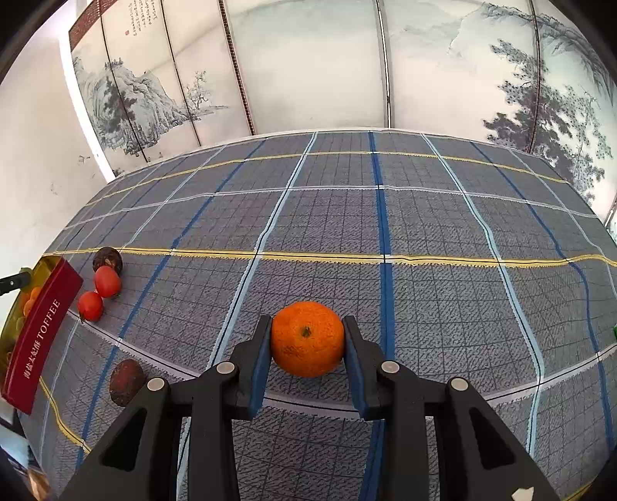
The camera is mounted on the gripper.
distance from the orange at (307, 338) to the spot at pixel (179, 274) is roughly 6.0 in
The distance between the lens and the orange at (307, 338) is 3.9 in.
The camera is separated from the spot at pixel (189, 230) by 9.5 in.
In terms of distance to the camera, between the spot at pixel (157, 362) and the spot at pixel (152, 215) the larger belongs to the spot at pixel (152, 215).
